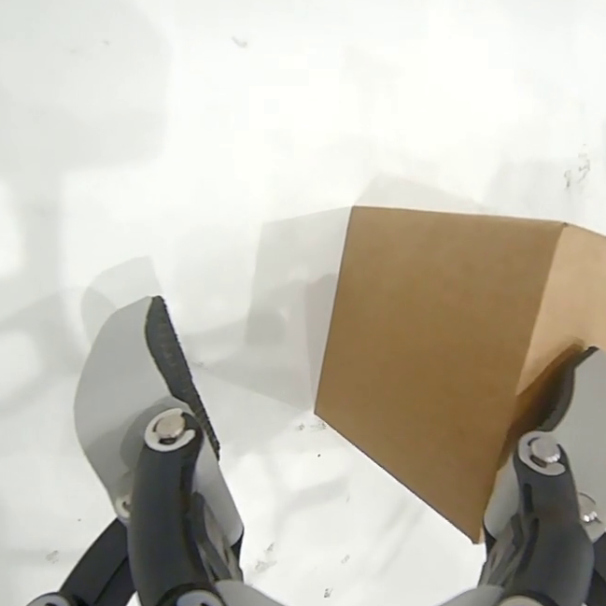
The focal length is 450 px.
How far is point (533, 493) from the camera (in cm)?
8.1
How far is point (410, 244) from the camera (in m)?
0.132
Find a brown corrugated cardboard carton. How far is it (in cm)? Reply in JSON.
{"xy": [458, 317], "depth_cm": 11.7}
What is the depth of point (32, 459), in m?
0.119
